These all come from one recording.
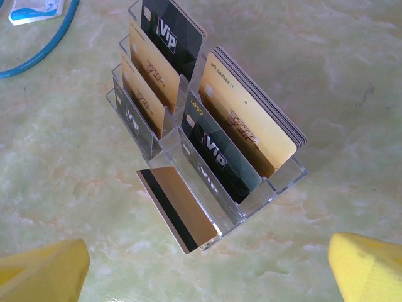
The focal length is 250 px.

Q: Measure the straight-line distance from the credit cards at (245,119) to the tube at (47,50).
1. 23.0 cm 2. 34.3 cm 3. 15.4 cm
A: 2
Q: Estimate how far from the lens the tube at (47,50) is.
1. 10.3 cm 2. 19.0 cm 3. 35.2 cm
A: 3
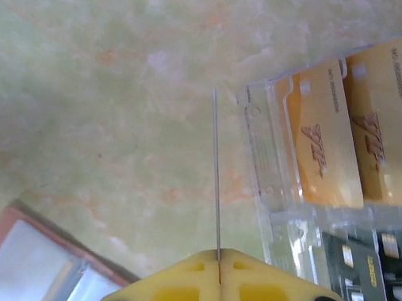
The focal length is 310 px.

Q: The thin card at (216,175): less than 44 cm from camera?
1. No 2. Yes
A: 2
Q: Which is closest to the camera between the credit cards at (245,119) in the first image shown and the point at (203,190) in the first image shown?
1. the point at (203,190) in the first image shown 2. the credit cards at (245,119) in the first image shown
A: 2
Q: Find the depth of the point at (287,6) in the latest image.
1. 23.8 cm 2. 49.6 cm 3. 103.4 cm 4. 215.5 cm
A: 1
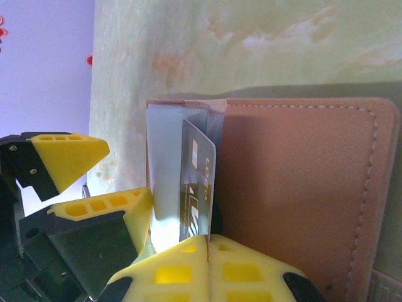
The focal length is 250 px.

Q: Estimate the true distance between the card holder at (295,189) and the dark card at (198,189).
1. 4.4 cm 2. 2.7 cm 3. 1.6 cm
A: 1
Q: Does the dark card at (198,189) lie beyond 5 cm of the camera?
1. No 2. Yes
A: 2
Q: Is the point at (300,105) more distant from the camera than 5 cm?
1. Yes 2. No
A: 1
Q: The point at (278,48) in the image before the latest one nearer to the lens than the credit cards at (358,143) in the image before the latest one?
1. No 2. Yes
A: 1
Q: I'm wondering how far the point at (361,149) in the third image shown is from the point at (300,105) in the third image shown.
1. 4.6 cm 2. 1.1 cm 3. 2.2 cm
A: 3
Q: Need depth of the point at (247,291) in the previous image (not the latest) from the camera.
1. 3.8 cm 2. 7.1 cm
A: 2
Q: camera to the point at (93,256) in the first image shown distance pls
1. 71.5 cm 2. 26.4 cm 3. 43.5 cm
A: 2
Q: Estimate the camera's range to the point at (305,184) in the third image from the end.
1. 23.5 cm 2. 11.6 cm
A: 1
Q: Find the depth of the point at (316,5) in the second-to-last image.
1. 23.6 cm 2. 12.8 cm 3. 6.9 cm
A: 1
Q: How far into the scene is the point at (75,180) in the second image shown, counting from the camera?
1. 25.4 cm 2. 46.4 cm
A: 1
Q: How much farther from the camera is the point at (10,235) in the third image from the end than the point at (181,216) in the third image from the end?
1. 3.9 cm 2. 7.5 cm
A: 2
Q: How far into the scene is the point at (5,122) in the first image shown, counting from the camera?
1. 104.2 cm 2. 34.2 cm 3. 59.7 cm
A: 2
